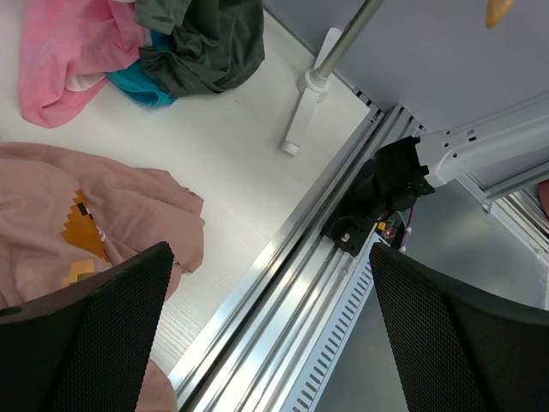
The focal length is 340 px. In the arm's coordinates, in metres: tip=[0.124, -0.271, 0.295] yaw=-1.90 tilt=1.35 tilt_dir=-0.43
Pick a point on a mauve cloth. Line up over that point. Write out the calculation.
Mauve cloth: at (138, 206)
Going straight down, the gripper lands at: (168, 326)
Error right in the picture ≈ -0.058 m
Error up in the picture ≈ 0.118 m
Picture right, in the arm's axes = (cos(yaw), sin(yaw)) = (cos(-1.90), sin(-1.90)) = (-0.323, -0.946)
Picture up, in the arm's axes = (-sin(yaw), cos(yaw)) = (0.946, -0.323)
Move = error right × picture right + error up × picture up = -0.058 × (-0.323, -0.946) + 0.118 × (0.946, -0.323) = (0.130, 0.017) m
New position = tip + move = (0.124, -0.271) + (0.130, 0.017) = (0.254, -0.254) m
Distance to move = √(0.130² + 0.017²) = 0.131 m
Lined up before moving (within 0.02 m)? 0.131 ≥ 0.02, so no
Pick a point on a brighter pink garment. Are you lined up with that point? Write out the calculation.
Brighter pink garment: at (73, 38)
Going straight down, the gripper lands at: (168, 326)
Error right in the picture ≈ -0.171 m
Error up in the picture ≈ 0.307 m
Picture right, in the arm's axes = (cos(yaw), sin(yaw)) = (cos(-1.90), sin(-1.90)) = (-0.323, -0.946)
Picture up, in the arm's axes = (-sin(yaw), cos(yaw)) = (0.946, -0.323)
Move = error right × picture right + error up × picture up = -0.171 × (-0.323, -0.946) + 0.307 × (0.946, -0.323) = (0.346, 0.063) m
New position = tip + move = (0.124, -0.271) + (0.346, 0.063) = (0.470, -0.208) m
Distance to move = √(0.346² + 0.063²) = 0.352 m
Lined up (within 0.02 m)? 0.352 ≥ 0.02, so no
